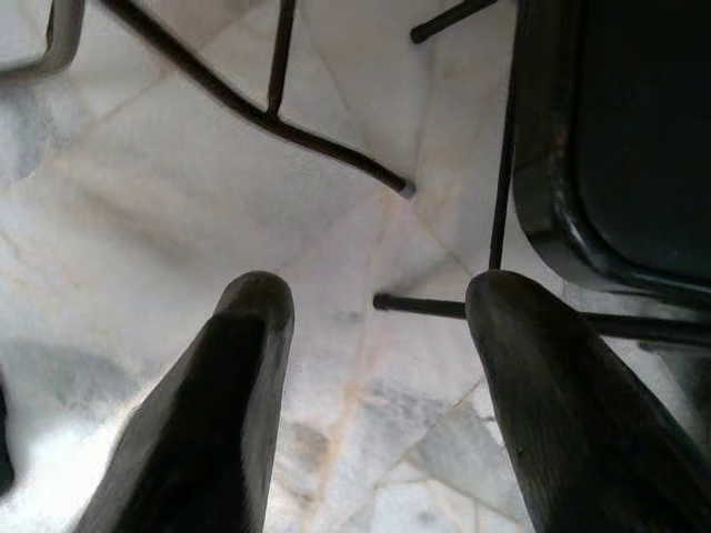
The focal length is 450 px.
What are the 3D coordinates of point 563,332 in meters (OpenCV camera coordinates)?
(0.033, 0.011, 0.073)

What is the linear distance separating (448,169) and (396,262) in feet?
0.542

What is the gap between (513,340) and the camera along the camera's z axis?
0.265ft

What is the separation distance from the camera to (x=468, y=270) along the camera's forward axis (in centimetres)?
67.7

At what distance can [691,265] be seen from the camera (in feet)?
0.853

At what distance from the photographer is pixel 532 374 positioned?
2.89 inches

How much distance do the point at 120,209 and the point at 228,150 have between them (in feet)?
0.556

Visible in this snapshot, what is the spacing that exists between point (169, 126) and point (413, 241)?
1.277ft

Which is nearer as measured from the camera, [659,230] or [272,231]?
[659,230]

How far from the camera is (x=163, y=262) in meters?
0.616

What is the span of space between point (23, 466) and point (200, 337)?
69.7 cm

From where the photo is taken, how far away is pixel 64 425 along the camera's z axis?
58.5 cm

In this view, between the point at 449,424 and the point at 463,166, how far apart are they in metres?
0.389

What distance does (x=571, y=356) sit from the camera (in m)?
0.069

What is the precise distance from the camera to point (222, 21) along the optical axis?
64.5 cm

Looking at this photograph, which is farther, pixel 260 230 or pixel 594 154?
pixel 260 230

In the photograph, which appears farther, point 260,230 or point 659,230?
point 260,230

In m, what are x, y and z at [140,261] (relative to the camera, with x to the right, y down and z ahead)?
(-0.304, -0.001, 0.612)

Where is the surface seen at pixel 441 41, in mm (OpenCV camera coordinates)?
(126, -345, 693)

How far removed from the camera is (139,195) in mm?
618

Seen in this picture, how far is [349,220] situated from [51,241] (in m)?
0.410
